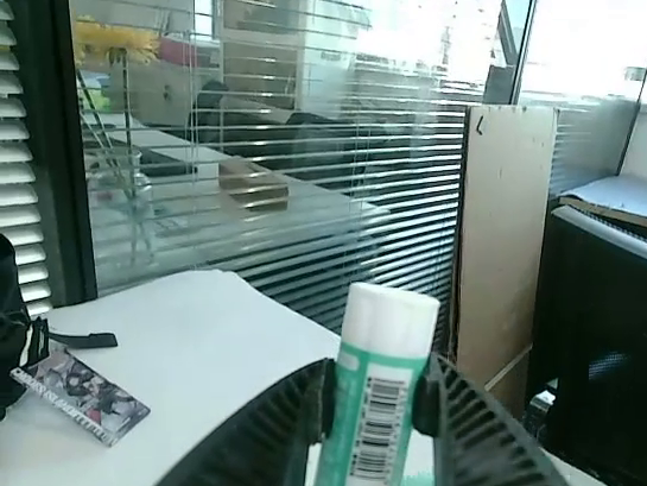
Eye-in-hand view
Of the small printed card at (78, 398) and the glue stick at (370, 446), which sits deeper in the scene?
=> the small printed card
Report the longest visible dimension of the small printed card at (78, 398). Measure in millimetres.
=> 97 mm
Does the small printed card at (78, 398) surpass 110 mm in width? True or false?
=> false
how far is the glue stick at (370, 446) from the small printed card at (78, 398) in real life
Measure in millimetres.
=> 408 mm
